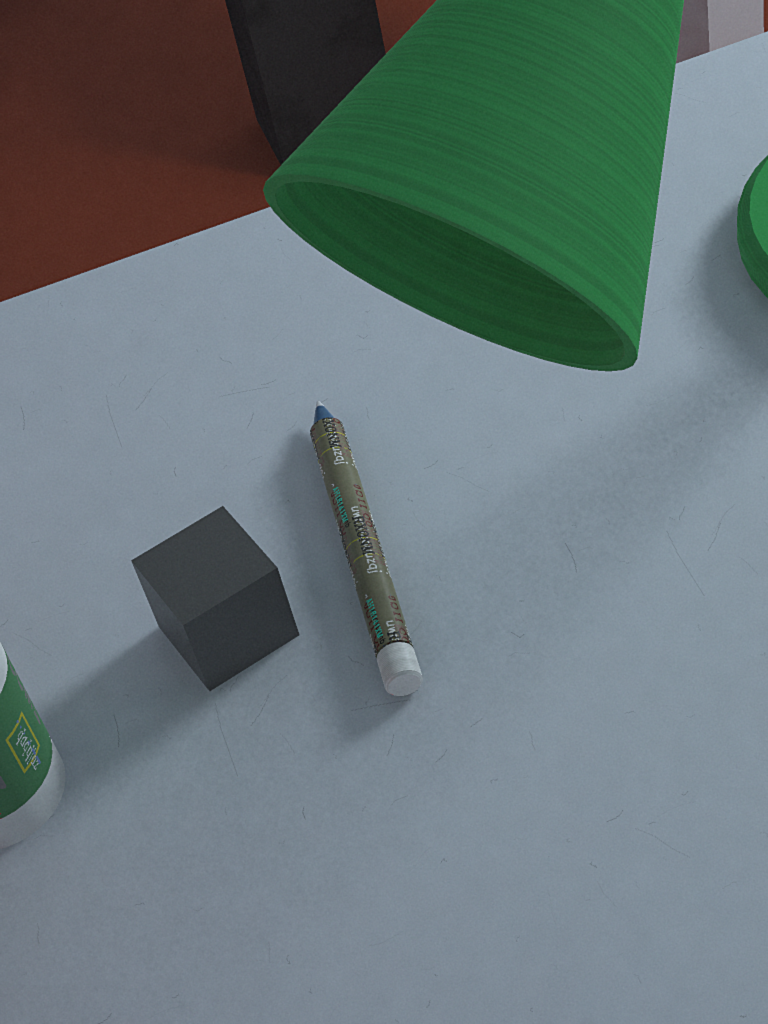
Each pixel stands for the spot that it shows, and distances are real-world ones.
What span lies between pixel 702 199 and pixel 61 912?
1.259 feet

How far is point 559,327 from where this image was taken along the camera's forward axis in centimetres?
45.0

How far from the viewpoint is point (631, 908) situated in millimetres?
539

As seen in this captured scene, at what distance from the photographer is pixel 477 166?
379 mm

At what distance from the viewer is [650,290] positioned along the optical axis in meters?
0.714

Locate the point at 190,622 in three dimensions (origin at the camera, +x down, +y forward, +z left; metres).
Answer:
(0.036, 0.593, 0.063)

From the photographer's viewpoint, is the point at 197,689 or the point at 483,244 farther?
the point at 197,689

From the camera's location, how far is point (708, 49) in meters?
1.960

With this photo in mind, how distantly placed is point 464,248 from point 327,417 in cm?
22.7

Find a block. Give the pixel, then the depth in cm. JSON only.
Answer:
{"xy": [216, 597], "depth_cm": 59.8}

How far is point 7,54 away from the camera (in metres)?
2.648

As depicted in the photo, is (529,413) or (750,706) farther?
(529,413)

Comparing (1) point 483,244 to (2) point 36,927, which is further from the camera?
(2) point 36,927

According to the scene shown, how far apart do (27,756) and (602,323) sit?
247 mm

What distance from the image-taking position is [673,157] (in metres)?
0.766

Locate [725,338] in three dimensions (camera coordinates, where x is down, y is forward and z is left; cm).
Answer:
(-6.5, 69.0, -12.9)

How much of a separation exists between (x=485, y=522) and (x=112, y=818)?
167 mm

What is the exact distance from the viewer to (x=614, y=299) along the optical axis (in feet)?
1.283
